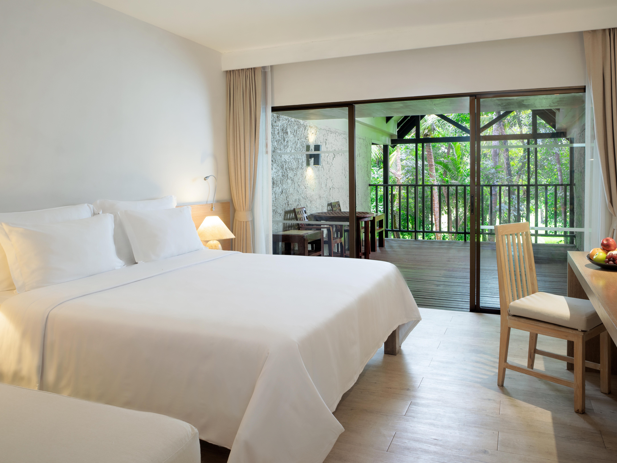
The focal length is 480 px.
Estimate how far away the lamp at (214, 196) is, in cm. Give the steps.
Edges: (207, 176), (214, 210)
Real size ~ 34.4 cm
Size in pixels = sqrt((214 - 207)**2 + (210 - 176)**2) = 35 px
Distance = focal length * real size / size in pixels = 480 * 34.4 / 35 = 471.8 cm
